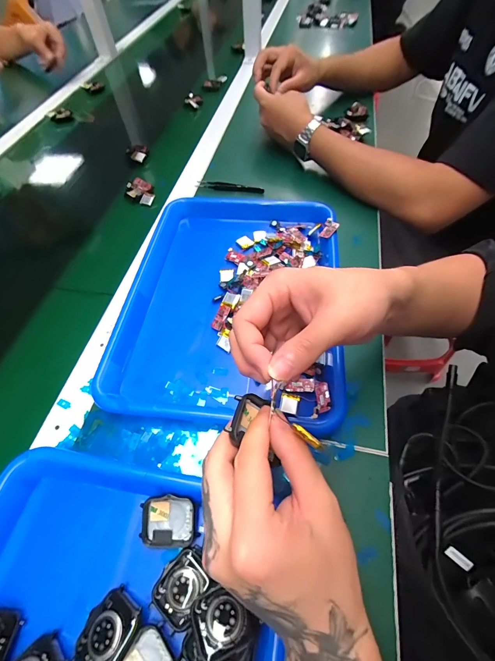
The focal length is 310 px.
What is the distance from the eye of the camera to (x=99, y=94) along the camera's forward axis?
80.6 cm

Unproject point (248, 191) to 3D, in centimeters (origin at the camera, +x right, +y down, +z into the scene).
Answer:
(0.1, -23.0, 51.3)

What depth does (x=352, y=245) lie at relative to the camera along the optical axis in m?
0.453

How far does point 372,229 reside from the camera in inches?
18.17

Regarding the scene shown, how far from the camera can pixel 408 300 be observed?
9.49 inches

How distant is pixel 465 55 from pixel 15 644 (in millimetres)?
917

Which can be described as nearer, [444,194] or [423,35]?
[444,194]

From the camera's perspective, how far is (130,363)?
0.337m

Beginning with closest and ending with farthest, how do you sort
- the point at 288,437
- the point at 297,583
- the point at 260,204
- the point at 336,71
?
the point at 297,583, the point at 288,437, the point at 260,204, the point at 336,71

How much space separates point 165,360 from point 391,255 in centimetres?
55.2

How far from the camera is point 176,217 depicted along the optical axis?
46.0 cm

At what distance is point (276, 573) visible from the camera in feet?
0.461

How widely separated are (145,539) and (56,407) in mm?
164

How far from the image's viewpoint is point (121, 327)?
1.148 ft

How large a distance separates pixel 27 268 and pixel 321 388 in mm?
1345

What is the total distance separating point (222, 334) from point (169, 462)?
141 mm

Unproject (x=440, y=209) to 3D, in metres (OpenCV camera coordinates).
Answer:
(0.265, -0.166, 0.425)

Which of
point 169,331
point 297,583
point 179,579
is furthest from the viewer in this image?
point 169,331

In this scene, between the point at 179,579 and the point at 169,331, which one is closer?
the point at 179,579

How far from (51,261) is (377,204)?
4.129 ft

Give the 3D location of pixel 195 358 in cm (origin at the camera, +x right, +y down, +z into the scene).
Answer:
(-6.0, 3.1, 35.2)

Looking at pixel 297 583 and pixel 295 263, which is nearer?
pixel 297 583

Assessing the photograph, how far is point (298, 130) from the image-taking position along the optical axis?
20.34 inches
